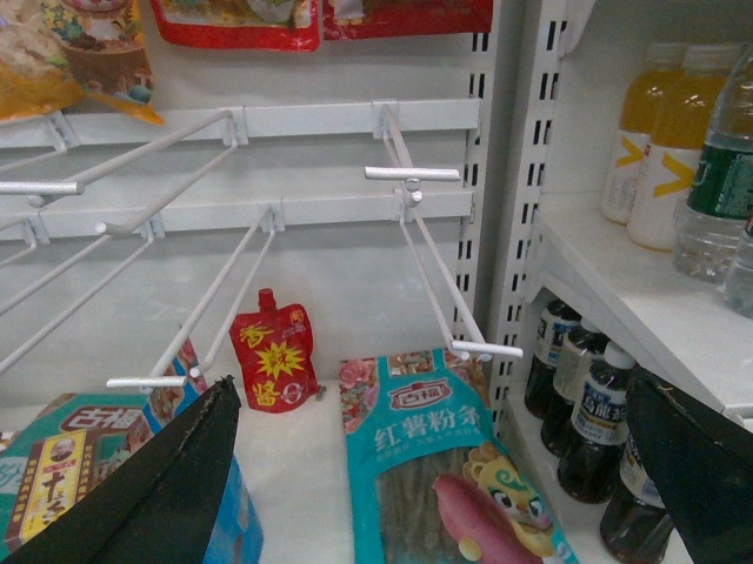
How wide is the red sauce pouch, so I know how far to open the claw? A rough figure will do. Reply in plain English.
To grasp the red sauce pouch, the gripper must open about 9 cm.
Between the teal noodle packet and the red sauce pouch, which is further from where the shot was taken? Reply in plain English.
Ranking the red sauce pouch and the teal noodle packet by depth, the farther comes out as the red sauce pouch.
